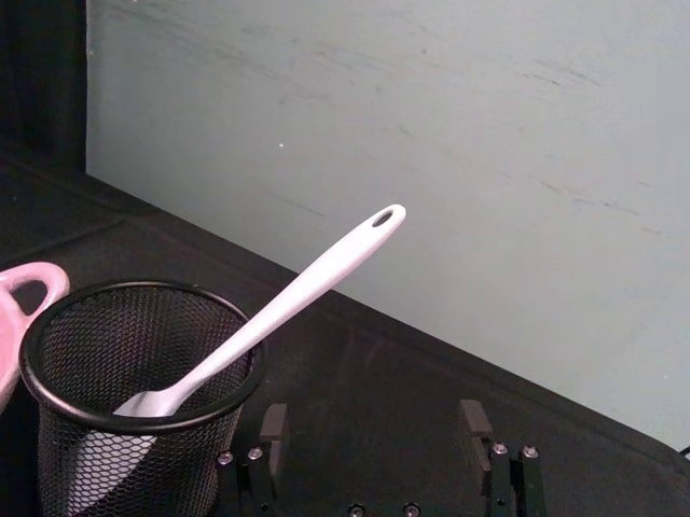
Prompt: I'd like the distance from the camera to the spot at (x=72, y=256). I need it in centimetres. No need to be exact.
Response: around 36 cm

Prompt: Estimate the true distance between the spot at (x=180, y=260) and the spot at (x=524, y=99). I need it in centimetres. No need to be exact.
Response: around 51 cm

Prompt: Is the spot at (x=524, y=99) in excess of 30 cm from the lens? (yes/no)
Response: yes

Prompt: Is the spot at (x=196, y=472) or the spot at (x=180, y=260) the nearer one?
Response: the spot at (x=196, y=472)

